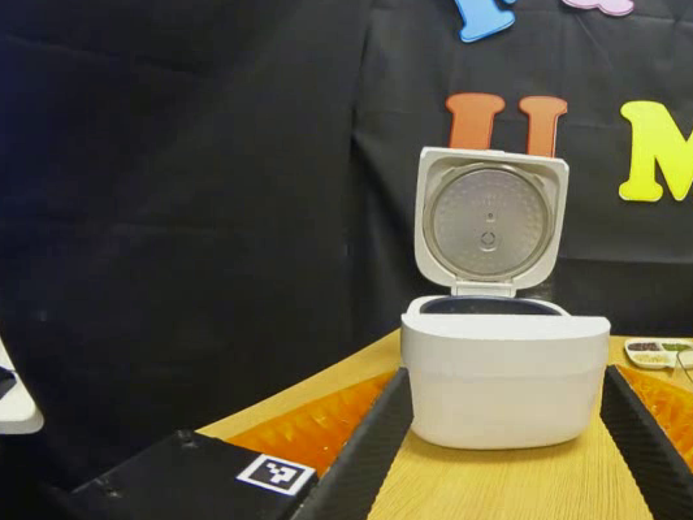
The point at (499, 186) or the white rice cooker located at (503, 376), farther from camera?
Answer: The point at (499, 186)
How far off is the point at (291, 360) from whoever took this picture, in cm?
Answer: 104.4 centimetres
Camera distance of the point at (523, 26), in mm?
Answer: 864 millimetres
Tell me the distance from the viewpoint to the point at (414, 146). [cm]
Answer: 103.2 centimetres
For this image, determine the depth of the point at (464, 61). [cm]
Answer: 96.1 centimetres
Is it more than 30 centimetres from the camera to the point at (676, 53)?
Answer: Yes
